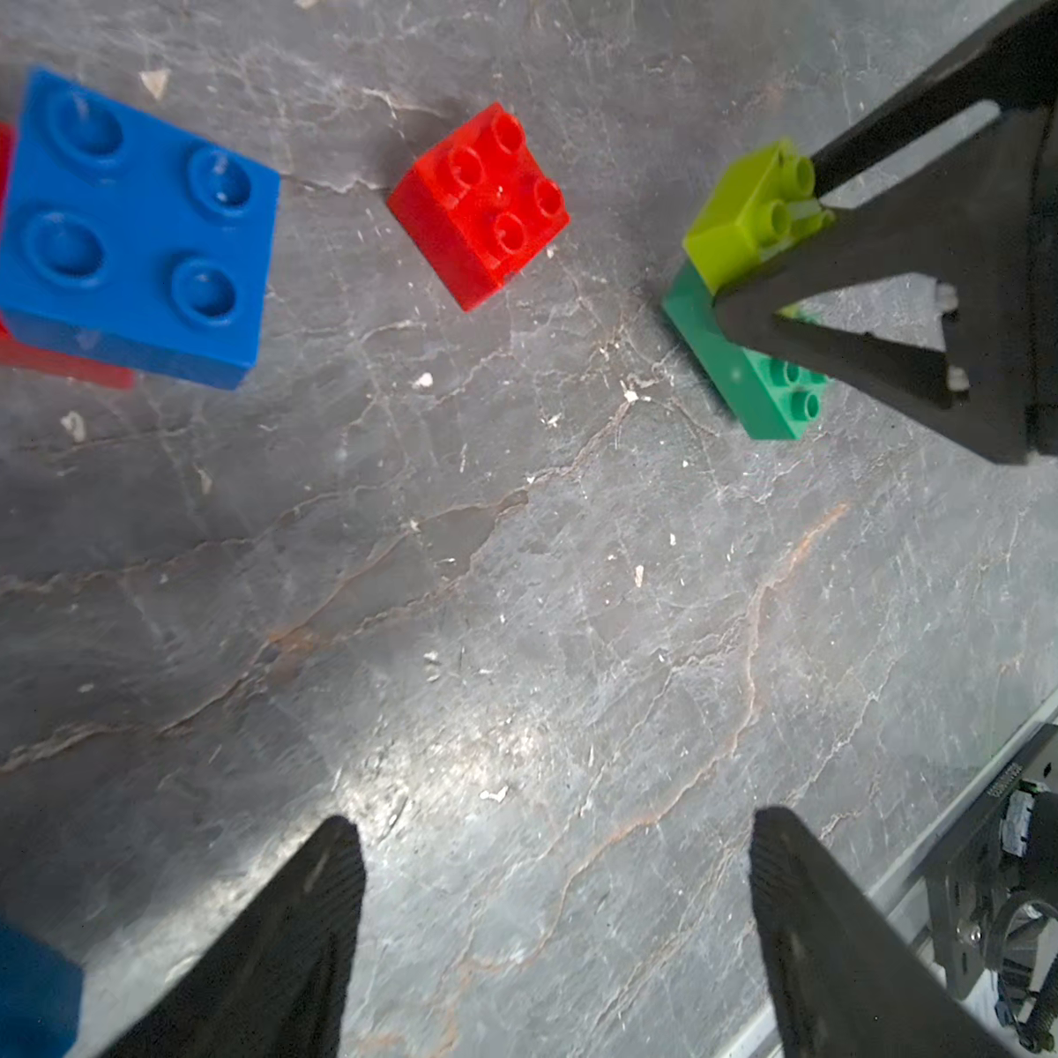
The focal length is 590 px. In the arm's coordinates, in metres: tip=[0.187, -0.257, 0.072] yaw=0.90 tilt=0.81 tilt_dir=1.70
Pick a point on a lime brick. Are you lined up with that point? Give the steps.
Lime brick: pixel (760, 211)
Going straight down, the gripper lands at: (404, 753)
Gap right in the picture: about 0.073 m
Gap up in the picture: about 0.128 m
Picture right, in the arm's axes = (cos(yaw), sin(yaw)) = (cos(0.90), sin(0.90)) = (0.622, 0.783)
Picture up, in the arm's axes = (-sin(yaw), cos(yaw)) = (-0.783, 0.622)
Move = gap right * picture right + gap up * picture up = 0.073 * (0.622, 0.783) + 0.128 * (-0.783, 0.622) = (-0.055, 0.137) m
New position = tip + move = (0.187, -0.257) + (-0.055, 0.137) = (0.132, -0.120) m
Distance to move = sqrt((-0.055)^2 + 0.137^2) = 0.148 m
Lined up (within 0.02 m)? 0.148 >= 0.02, so no
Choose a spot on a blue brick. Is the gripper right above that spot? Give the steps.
Blue brick: pixel (130, 266)
Going straight down, the gripper lands at: (404, 753)
Gap right in the picture: about -0.058 m
Gap up in the picture: about 0.083 m
Picture right, in the arm's axes = (cos(yaw), sin(yaw)) = (cos(0.90), sin(0.90)) = (0.622, 0.783)
Picture up, in the arm's axes = (-sin(yaw), cos(yaw)) = (-0.783, 0.622)
Move = gap right * picture right + gap up * picture up = -0.058 * (0.622, 0.783) + 0.083 * (-0.783, 0.622) = (-0.101, 0.006) m
New position = tip + move = (0.187, -0.257) + (-0.101, 0.006) = (0.086, -0.251) m
Distance to move = sqrt((-0.101)^2 + 0.006^2) = 0.101 m
Lined up (within 0.02 m)? 0.101 >= 0.02, so no
